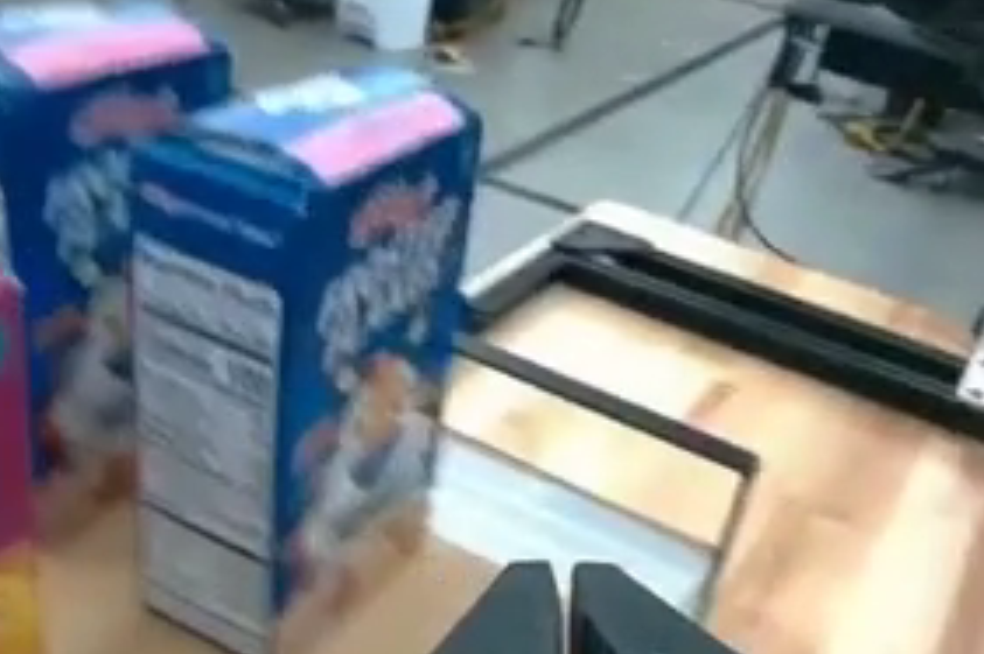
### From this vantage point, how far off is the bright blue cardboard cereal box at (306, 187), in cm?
The bright blue cardboard cereal box at (306, 187) sits about 20.6 cm away.

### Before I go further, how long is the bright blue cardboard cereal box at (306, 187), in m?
Estimated 0.126 m.

